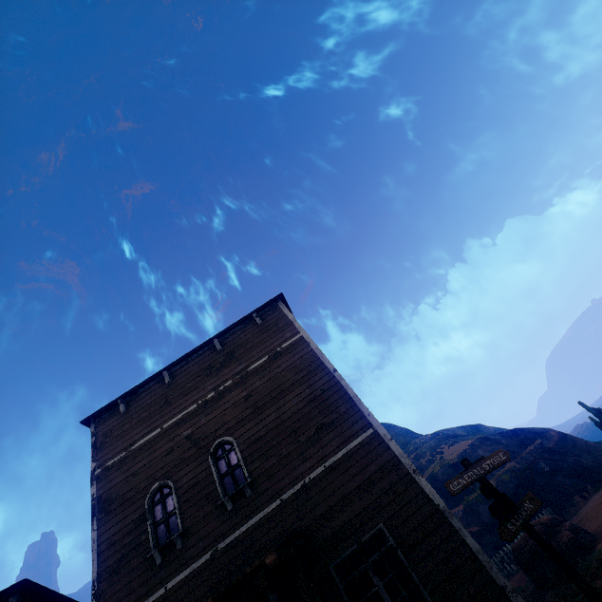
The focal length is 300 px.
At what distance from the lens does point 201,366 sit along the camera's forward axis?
1111 cm

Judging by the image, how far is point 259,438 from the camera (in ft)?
28.4

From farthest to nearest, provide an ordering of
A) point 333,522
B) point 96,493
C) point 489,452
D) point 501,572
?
point 489,452 > point 501,572 > point 96,493 > point 333,522

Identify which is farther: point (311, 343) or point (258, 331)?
point (258, 331)

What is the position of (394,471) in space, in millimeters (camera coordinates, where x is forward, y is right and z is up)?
(7149, 2209, -4090)

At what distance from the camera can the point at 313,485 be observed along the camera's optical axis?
7470 mm

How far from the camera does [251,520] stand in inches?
289

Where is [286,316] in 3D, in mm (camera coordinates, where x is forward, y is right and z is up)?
(11481, -562, -686)

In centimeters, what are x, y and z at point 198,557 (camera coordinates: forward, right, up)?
(717, -243, -615)

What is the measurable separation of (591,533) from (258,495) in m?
12.8

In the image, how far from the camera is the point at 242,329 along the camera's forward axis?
38.4 feet

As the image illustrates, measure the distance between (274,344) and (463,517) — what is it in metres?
19.9

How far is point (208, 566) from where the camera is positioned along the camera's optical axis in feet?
23.0

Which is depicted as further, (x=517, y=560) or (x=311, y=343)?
(x=517, y=560)

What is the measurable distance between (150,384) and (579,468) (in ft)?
88.6

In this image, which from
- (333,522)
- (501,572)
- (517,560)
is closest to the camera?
(333,522)

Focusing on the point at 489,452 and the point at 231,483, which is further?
the point at 489,452

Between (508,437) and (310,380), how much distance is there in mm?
27186

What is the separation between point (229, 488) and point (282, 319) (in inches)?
219

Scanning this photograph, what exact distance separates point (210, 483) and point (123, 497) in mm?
2748

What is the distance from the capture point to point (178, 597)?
678 centimetres

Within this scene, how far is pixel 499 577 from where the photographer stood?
554 cm

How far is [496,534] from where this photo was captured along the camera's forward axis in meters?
18.2
